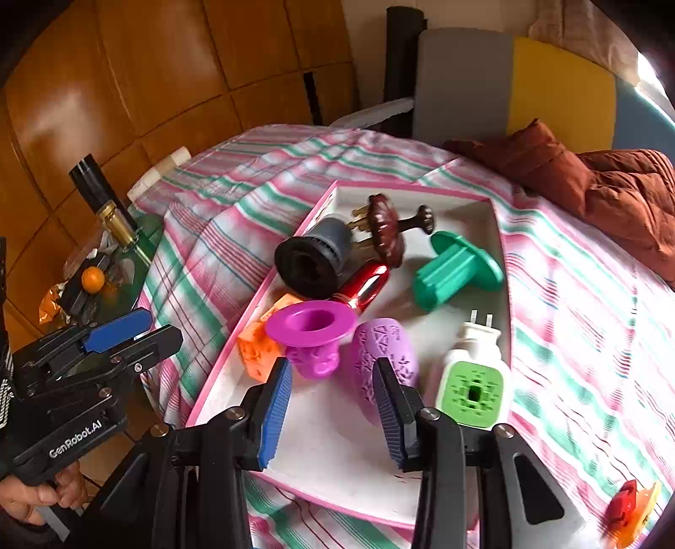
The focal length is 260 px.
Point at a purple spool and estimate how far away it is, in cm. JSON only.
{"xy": [319, 338], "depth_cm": 14.4}
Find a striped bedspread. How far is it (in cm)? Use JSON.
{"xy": [223, 252], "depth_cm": 30.3}
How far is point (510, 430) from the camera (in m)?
0.061
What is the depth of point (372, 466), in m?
0.135
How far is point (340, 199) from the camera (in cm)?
30.5
